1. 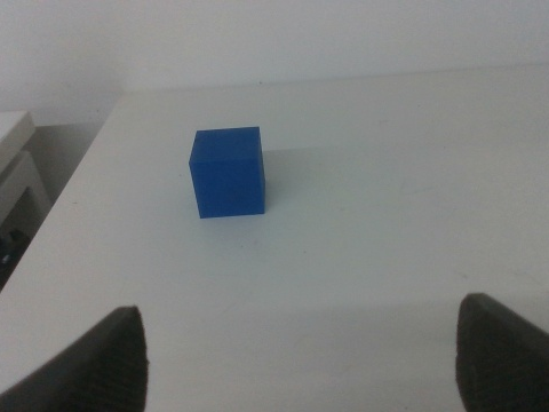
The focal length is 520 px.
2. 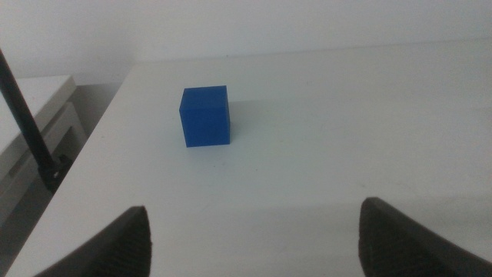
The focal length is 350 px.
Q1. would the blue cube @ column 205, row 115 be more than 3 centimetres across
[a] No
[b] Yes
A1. [b] Yes

